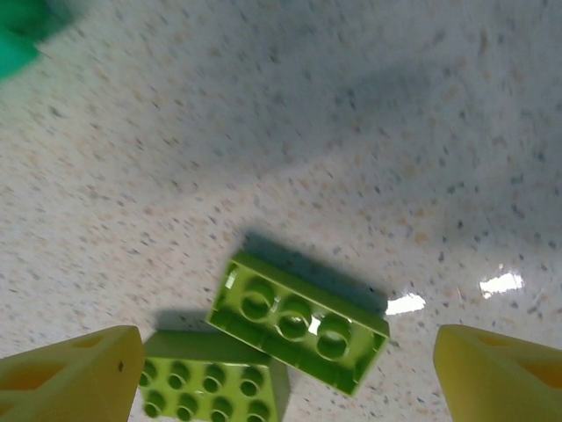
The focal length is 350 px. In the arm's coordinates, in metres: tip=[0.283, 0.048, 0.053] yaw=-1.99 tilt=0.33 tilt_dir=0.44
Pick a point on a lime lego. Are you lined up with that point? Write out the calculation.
Lime lego: at (299, 321)
Going straight down, the gripper lands at: (313, 280)
Error right in the picture ≈ -0.005 m
Error up in the picture ≈ -0.016 m
Picture right, in the arm's axes = (cos(yaw), sin(yaw)) = (cos(-1.99), sin(-1.99)) = (-0.407, -0.913)
Picture up, in the arm's axes = (-sin(yaw), cos(yaw)) = (0.913, -0.407)
Move = error right × picture right + error up × picture up = -0.005 × (-0.407, -0.913) + (-0.016) × (0.913, -0.407) = (-0.013, 0.011) m
Goal = tip + move = (0.283, 0.048) + (-0.013, 0.011) = (0.270, 0.059) m
Length of the move = √((-0.013)² + 0.011²) = 0.017 m
Lined up (within 0.02 m)? 0.017 < 0.02, so yes
